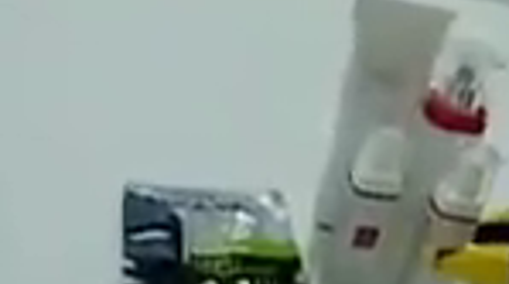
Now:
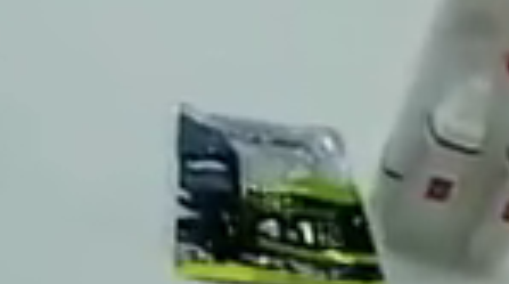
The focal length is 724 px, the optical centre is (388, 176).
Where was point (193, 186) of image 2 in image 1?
[137, 256]
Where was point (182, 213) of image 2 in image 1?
[127, 282]
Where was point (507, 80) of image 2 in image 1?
[422, 125]
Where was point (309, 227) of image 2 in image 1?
out of view
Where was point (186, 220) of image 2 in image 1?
out of view
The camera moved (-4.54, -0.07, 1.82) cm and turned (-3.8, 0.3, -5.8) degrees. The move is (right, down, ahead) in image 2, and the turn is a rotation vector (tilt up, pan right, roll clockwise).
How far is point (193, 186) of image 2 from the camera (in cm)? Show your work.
Match in image 1: (137, 256)
Lens distortion: too large to triangulate
Depth ≈ 40.6 cm
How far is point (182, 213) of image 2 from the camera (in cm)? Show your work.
Match in image 1: (127, 282)
Lens distortion: too large to triangulate
Depth ≈ 38.6 cm
